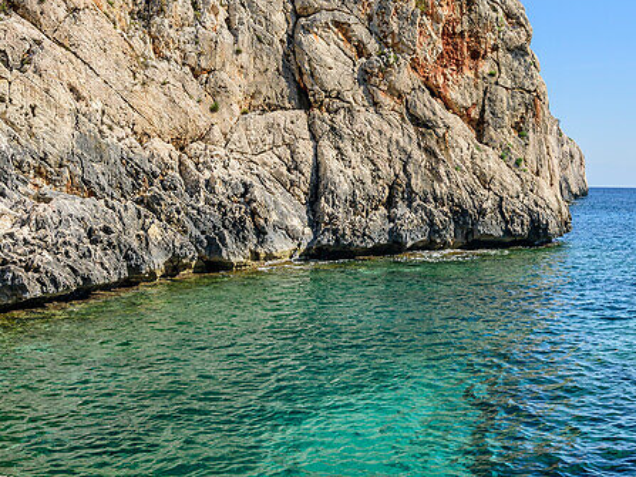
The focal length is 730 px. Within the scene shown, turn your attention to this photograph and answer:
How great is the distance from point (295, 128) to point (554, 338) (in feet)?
76.9

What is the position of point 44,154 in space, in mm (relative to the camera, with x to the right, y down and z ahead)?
(-10771, -3687, 33731)

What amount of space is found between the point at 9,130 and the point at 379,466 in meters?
24.1

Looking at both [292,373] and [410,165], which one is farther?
[410,165]

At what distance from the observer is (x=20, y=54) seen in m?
35.1

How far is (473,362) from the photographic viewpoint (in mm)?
22288

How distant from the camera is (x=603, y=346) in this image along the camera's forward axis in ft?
77.1

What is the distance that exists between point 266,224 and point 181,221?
5.06 metres

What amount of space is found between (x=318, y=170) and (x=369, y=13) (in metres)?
12.0

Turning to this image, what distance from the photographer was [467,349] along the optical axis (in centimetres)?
2382

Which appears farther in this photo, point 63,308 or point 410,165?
point 410,165

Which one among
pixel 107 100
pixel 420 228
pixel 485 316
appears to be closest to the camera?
pixel 485 316

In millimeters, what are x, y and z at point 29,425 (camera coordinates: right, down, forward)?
(-5679, 3735, 17820)

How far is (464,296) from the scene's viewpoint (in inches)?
1290

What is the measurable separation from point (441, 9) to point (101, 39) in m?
22.9

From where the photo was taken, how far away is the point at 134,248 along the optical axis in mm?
34931

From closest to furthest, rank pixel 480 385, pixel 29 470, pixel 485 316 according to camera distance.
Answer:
1. pixel 29 470
2. pixel 480 385
3. pixel 485 316

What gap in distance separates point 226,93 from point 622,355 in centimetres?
2798

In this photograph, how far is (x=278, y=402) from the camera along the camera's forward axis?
62.7 feet

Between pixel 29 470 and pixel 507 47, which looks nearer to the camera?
pixel 29 470

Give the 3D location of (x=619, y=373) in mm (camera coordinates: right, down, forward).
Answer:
(8682, 3961, 20351)

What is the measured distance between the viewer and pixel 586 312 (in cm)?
2919

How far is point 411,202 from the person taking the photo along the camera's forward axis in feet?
153
